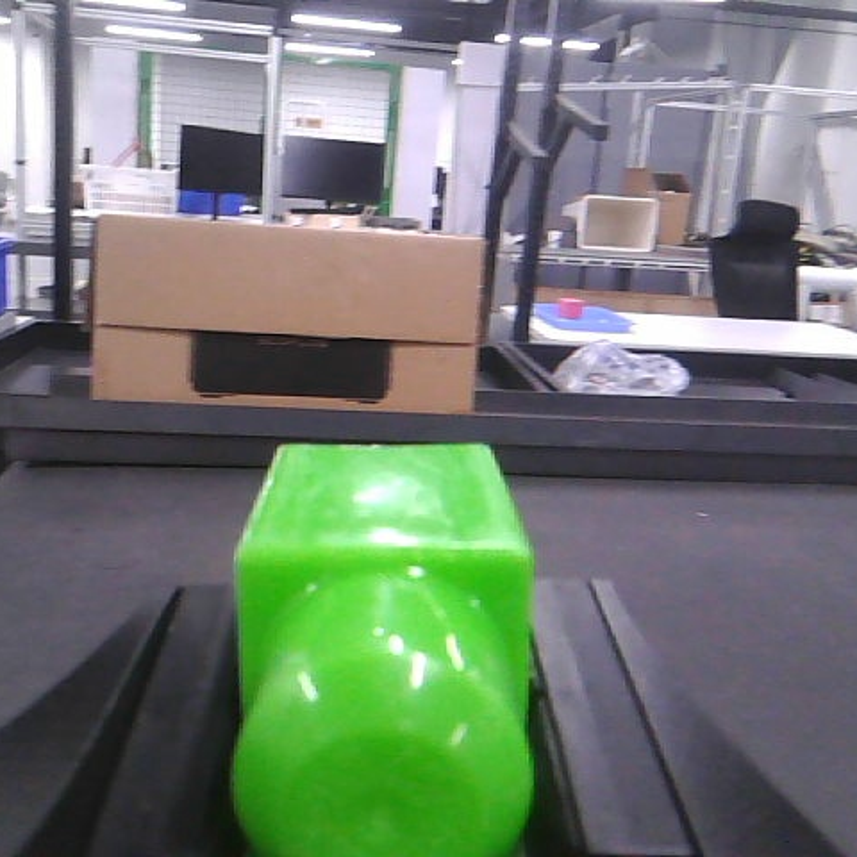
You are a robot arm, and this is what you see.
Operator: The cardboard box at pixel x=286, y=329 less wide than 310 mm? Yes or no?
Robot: Yes.
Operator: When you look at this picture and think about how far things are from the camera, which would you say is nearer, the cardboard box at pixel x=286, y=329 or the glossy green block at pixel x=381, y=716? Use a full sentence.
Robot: The nearer to the camera, of the cardboard box at pixel x=286, y=329 and the glossy green block at pixel x=381, y=716, is the glossy green block.
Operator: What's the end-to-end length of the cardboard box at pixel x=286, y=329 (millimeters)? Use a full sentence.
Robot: The true length of the cardboard box at pixel x=286, y=329, not its pixel size, is 434 mm.
